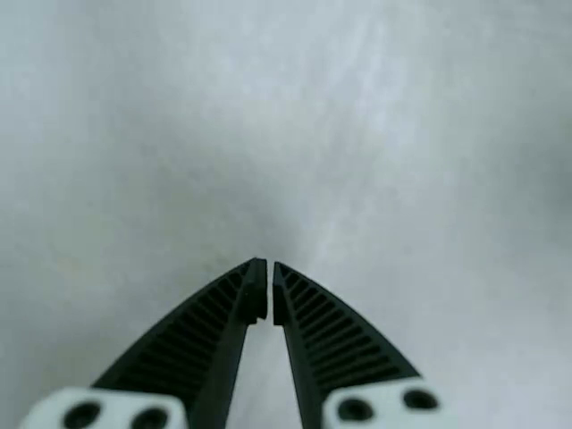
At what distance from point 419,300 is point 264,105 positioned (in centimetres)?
8.5

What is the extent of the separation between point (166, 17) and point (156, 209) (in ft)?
0.226

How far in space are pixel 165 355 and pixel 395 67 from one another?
113mm

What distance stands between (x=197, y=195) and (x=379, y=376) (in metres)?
0.089

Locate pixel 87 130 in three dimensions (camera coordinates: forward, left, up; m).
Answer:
(0.148, 0.073, 0.031)

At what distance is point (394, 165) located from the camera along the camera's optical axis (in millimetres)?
136

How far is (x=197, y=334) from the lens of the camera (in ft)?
0.311

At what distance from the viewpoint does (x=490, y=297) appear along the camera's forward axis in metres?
0.132

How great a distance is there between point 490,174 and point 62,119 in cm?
15.2

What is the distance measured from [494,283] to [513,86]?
6.5 centimetres

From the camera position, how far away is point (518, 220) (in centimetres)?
13.1

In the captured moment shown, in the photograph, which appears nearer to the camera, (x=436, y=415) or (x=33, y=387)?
(x=436, y=415)

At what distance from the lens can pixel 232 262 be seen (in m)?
0.142

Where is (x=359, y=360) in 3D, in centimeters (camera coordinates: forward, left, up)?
(8.6, -1.6, -3.1)

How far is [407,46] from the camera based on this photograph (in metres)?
0.136

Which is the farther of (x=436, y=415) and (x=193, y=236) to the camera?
(x=193, y=236)

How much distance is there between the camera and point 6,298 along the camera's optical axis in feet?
0.495

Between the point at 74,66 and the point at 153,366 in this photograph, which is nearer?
the point at 153,366

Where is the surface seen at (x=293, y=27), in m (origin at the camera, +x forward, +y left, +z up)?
(0.140, -0.002, 0.064)

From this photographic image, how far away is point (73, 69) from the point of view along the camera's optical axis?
149 millimetres

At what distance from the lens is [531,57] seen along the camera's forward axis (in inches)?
5.19
